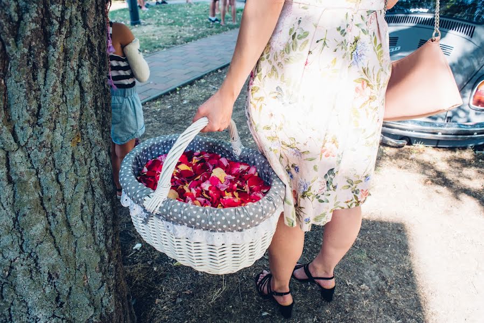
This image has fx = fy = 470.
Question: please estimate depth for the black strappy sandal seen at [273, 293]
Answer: 1375 mm.

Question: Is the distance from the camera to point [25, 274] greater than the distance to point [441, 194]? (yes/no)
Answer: No.

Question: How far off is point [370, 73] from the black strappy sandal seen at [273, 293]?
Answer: 694 mm.

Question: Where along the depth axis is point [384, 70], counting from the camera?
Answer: 1106 mm.

